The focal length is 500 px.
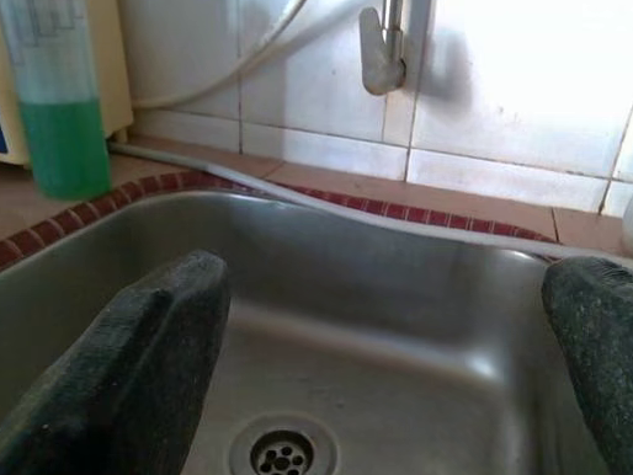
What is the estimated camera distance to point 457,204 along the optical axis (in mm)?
446

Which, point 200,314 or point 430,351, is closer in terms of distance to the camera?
point 200,314

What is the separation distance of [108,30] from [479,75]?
1.160 feet

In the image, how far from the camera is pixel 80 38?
14.74 inches

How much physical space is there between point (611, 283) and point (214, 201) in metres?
0.418

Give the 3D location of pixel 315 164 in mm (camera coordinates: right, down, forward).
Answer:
(-1, -77, 518)

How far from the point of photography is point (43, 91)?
37.4 cm

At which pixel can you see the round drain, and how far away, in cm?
(282,457), 39.1 cm

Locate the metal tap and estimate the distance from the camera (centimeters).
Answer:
[382,27], 41.8 centimeters

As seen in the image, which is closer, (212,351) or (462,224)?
(212,351)

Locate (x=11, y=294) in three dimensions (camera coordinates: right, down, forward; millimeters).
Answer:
(-205, 39, 343)

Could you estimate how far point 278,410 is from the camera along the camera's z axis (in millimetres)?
425

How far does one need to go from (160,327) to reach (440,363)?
0.417 metres

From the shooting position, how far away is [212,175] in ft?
1.584

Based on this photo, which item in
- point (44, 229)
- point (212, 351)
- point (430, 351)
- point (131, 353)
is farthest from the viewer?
point (430, 351)

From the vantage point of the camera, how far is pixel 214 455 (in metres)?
0.387

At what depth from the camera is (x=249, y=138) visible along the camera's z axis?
0.534m

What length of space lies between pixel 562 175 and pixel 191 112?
0.384 meters

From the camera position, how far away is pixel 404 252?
1.396 feet
